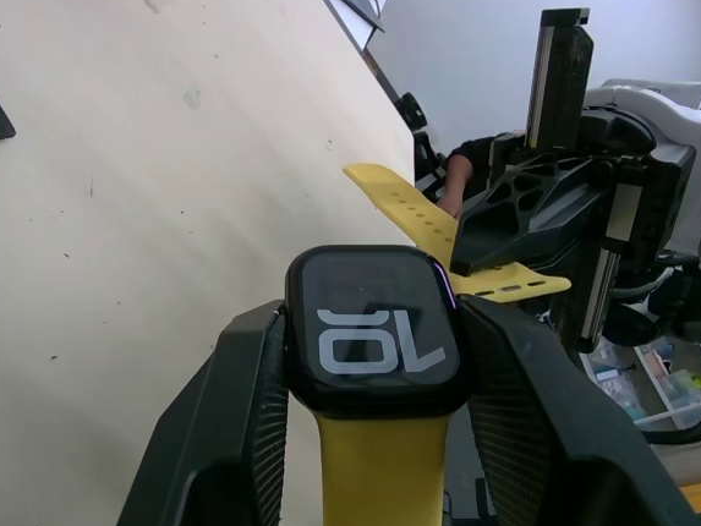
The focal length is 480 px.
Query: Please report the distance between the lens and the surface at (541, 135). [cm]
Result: Estimated at 15 centimetres.
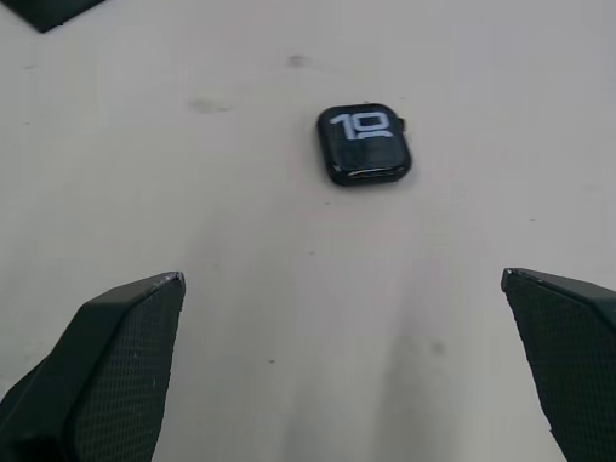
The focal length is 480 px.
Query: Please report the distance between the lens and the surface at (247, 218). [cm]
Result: Estimated at 18 centimetres.
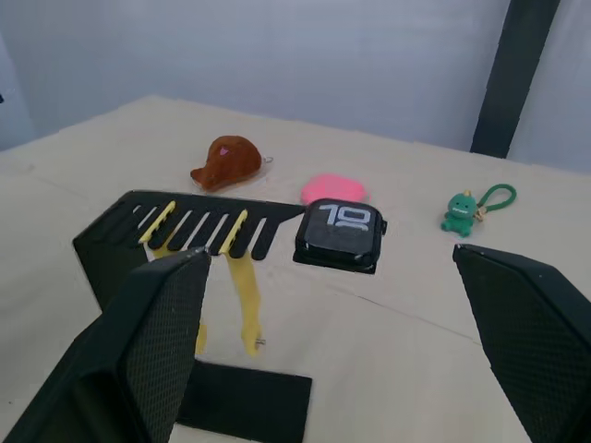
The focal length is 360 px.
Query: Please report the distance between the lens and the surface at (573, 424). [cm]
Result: Estimated at 6 centimetres.
